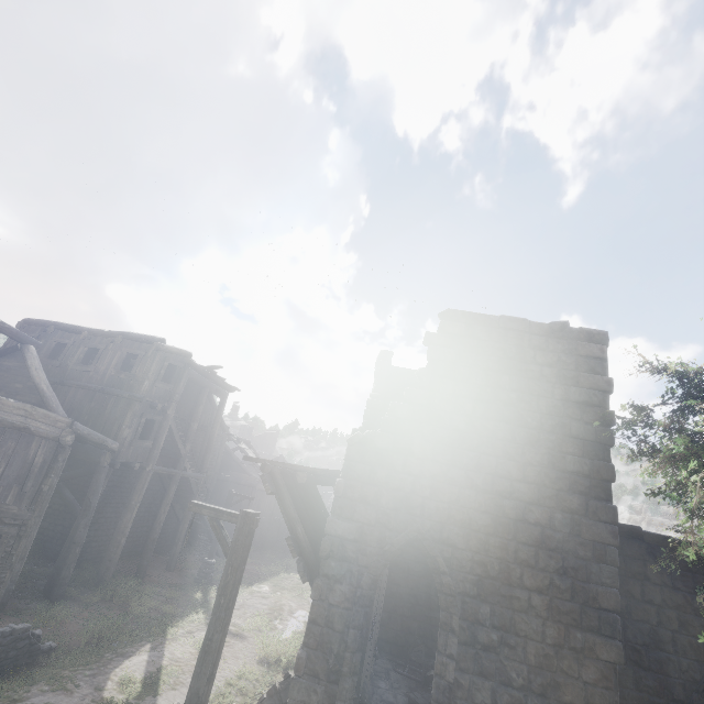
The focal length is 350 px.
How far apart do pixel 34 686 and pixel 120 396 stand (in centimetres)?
1036

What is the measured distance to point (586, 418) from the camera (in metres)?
8.36

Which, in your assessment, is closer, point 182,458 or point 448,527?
point 448,527

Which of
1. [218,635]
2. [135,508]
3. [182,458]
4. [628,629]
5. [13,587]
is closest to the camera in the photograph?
[218,635]

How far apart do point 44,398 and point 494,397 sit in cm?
1554

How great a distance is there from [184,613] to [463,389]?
15.1 m

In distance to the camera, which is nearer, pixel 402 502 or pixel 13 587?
pixel 402 502

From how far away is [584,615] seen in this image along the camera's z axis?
6.99 metres

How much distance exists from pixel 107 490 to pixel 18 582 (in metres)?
4.86

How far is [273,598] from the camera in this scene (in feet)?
61.8

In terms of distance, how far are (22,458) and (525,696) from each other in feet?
49.0

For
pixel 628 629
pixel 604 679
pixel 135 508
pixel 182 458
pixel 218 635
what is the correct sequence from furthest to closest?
pixel 182 458 > pixel 135 508 > pixel 628 629 > pixel 604 679 > pixel 218 635

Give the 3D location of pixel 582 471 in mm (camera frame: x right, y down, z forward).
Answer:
(5179, 2682, 7910)

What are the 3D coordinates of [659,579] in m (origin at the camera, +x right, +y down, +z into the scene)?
(7.00, 5.17, 8.02)

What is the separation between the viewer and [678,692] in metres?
7.29

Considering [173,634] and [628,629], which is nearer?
[628,629]

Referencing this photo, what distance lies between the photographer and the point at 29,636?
898 cm

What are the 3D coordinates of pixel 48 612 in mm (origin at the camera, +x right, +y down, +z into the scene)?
(-9672, 8303, 11234)

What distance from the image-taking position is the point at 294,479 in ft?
34.7

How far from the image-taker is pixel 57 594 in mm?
12750

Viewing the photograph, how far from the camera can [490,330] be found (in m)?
9.38

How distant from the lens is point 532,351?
9.07 m

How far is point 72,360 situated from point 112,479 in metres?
6.24
